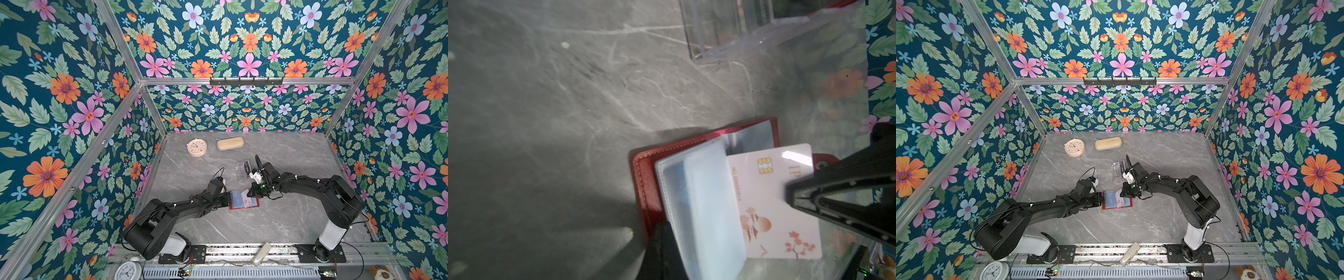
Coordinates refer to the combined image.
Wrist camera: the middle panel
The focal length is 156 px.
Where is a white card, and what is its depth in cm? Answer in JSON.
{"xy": [770, 205], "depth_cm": 11.8}
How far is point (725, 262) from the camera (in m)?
0.116
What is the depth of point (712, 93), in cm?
12.7
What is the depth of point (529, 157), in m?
0.070
